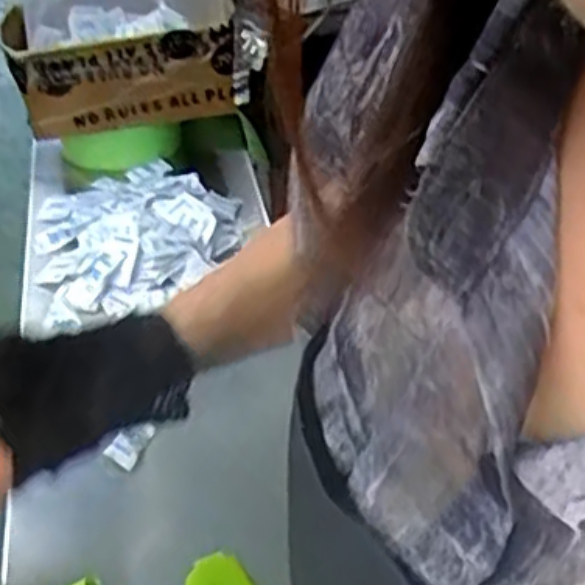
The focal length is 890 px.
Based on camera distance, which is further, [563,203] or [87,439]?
[87,439]

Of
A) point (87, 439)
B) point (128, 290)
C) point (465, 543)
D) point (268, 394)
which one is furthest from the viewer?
point (128, 290)

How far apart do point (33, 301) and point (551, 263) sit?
2.166 feet

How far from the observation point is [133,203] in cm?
88.1

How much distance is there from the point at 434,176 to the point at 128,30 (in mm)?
811

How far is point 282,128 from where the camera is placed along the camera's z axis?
1.305 meters

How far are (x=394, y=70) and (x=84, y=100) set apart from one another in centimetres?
65.0

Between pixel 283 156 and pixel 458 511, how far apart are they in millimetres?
1129

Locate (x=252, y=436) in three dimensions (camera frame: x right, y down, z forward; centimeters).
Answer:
(-3.0, 10.5, 66.9)

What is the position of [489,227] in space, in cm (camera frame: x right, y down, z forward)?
(4.5, -1.5, 20.7)

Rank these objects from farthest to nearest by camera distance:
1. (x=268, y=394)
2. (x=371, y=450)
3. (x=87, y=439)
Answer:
(x=268, y=394)
(x=87, y=439)
(x=371, y=450)

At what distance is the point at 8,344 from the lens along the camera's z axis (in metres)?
0.376

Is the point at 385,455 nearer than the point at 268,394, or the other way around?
the point at 385,455

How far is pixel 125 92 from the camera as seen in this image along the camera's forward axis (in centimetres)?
89.7

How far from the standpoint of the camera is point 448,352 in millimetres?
228

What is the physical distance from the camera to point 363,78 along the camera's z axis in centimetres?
31.7

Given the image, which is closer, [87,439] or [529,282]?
[529,282]

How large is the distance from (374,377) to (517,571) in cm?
6.3

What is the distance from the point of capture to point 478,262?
208 millimetres

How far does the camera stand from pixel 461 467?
23.2 cm

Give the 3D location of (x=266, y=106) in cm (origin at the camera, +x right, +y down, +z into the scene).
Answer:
(-3.6, -26.6, 125.9)

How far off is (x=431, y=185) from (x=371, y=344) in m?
0.070

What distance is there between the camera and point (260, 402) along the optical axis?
2.199 feet
